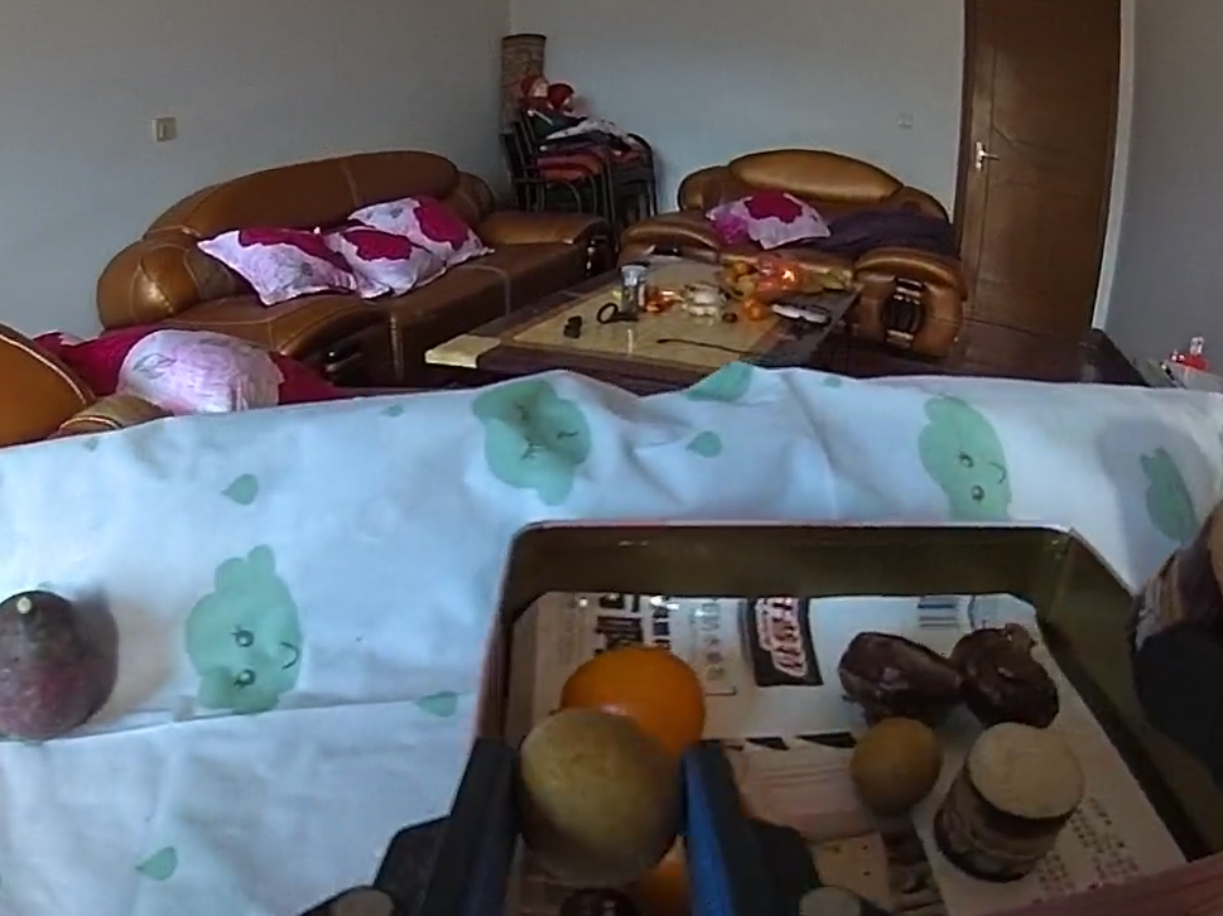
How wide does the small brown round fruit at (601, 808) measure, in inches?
about 1in
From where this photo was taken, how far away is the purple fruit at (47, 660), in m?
about 0.20m
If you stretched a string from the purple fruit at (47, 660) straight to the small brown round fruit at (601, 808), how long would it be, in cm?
about 20cm
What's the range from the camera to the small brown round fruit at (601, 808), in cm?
about 11cm
